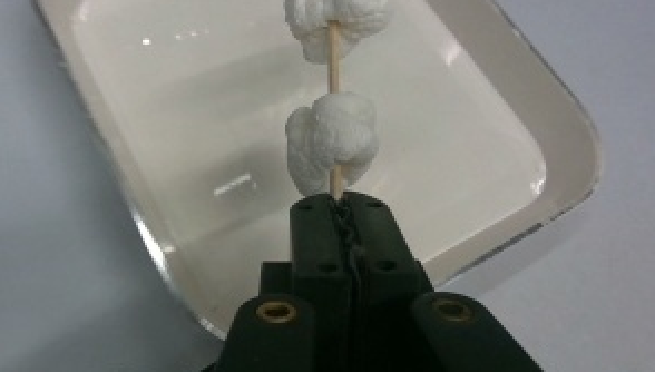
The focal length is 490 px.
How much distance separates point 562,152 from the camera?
0.179 meters

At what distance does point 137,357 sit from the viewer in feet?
0.385

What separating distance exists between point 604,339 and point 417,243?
6.8cm

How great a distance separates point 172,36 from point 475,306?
0.451 feet

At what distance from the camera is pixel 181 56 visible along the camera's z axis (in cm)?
16.3

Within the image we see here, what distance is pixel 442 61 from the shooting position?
195 millimetres

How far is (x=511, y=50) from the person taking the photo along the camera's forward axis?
188 millimetres

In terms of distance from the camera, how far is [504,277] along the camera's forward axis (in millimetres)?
159

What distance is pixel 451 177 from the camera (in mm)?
170

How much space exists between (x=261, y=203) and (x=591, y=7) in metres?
0.194

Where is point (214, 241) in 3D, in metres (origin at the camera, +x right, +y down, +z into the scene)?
(-0.032, 0.016, 0.136)

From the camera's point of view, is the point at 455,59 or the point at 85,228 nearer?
the point at 85,228

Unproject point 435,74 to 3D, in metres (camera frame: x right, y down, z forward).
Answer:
(0.041, -0.042, 0.191)

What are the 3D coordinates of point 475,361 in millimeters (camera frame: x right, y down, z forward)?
(19, 22, 62)

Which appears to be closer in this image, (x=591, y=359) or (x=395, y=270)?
(x=395, y=270)

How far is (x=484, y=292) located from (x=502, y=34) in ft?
0.320

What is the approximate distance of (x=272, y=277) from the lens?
8.8 centimetres

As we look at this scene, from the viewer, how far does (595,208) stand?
18.3 centimetres

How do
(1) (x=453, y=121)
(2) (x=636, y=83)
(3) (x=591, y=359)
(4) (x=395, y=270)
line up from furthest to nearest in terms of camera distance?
(2) (x=636, y=83) → (1) (x=453, y=121) → (3) (x=591, y=359) → (4) (x=395, y=270)

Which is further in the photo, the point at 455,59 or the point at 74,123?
the point at 455,59

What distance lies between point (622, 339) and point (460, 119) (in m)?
0.091

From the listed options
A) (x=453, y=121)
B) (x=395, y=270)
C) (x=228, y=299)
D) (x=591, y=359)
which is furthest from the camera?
(x=453, y=121)

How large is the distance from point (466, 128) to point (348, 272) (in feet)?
0.382
